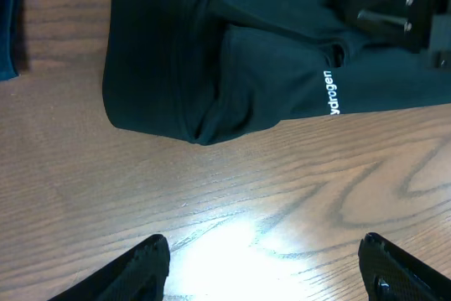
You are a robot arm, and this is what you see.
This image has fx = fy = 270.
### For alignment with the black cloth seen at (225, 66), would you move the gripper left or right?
Left.

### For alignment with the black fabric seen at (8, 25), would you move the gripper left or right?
Left.

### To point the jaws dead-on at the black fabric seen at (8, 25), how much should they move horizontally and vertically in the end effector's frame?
Left 202 mm and up 67 mm.

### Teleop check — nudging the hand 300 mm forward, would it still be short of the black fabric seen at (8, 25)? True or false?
False.

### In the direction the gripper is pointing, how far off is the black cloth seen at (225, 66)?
199 mm.

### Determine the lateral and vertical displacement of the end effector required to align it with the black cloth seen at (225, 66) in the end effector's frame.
Left 38 mm and up 30 mm.

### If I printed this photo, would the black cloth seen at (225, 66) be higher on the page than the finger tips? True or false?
True.

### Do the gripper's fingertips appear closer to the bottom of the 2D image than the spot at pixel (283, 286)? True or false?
False.

